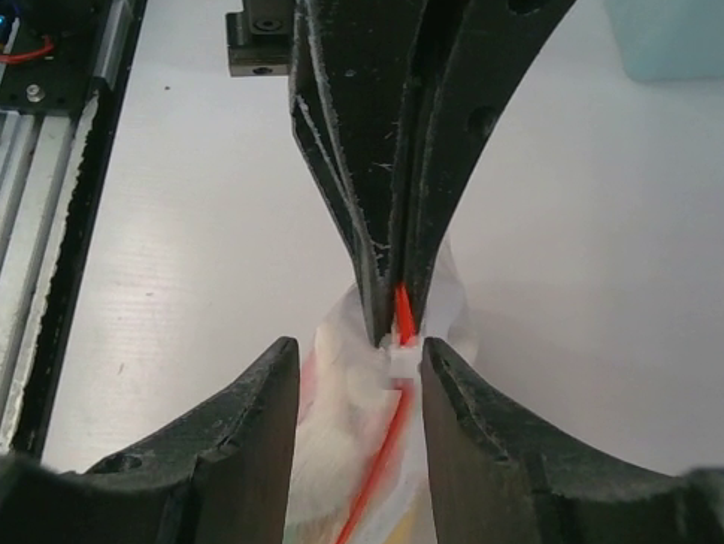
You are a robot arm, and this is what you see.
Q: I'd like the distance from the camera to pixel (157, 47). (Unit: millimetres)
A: ~517 mm
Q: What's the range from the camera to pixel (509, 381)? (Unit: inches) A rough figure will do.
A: ~17 in
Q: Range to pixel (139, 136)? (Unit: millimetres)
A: ~486 mm
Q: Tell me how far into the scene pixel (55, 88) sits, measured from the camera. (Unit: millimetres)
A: ~486 mm
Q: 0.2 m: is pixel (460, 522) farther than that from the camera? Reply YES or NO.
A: NO
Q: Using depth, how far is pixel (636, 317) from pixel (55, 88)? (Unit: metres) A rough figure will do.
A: ~0.50 m
